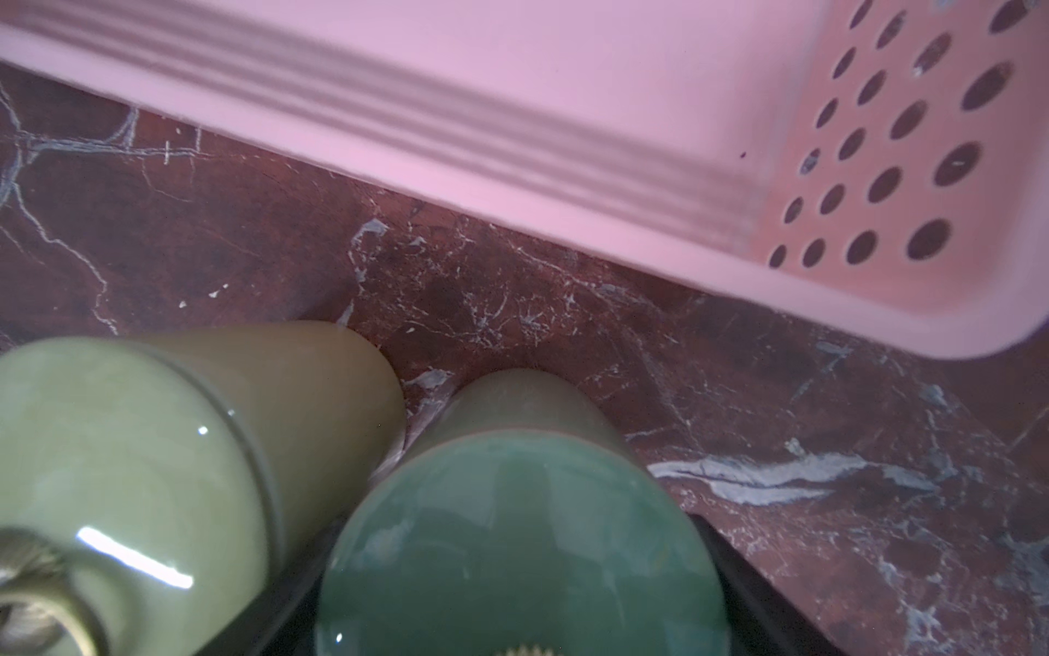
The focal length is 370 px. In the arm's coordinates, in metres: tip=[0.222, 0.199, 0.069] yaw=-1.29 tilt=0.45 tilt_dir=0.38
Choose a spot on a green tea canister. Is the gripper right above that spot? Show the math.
Green tea canister: at (512, 544)
Where the gripper would land: (517, 533)
Offset right in the picture ≈ 0.000 m
Offset up in the picture ≈ 0.016 m (measured in the arm's xy plane; from this camera angle, the point appears below the landing spot)
Picture right, in the arm's axes = (cos(yaw), sin(yaw)) = (cos(-1.29), sin(-1.29)) = (0.277, -0.961)
Picture up, in the arm's axes = (-sin(yaw), cos(yaw)) = (0.961, 0.277)
Move = offset right × picture right + offset up × picture up = 0.000 × (0.277, -0.961) + 0.016 × (0.961, 0.277) = (0.015, 0.004) m
New position = tip + move = (0.222, 0.199) + (0.015, 0.004) = (0.237, 0.203) m
Distance to move = √(0.015² + 0.004²) = 0.016 m
Lined up (within 0.02 m)? 0.016 < 0.02, so yes
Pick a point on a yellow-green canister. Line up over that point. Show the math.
Yellow-green canister: at (170, 454)
Where the gripper would land: (517, 533)
Offset right in the picture ≈ -0.064 m
Offset up in the picture ≈ 0.028 m
Picture right, in the arm's axes = (cos(yaw), sin(yaw)) = (cos(-1.29), sin(-1.29)) = (0.277, -0.961)
Picture up, in the arm's axes = (-sin(yaw), cos(yaw)) = (0.961, 0.277)
Move = offset right × picture right + offset up × picture up = -0.064 × (0.277, -0.961) + 0.028 × (0.961, 0.277) = (0.009, 0.069) m
New position = tip + move = (0.222, 0.199) + (0.009, 0.069) = (0.231, 0.268) m
Distance to move = √(0.009² + 0.069²) = 0.070 m
Lined up before moving (within 0.02 m)? 0.070 ≥ 0.02, so no
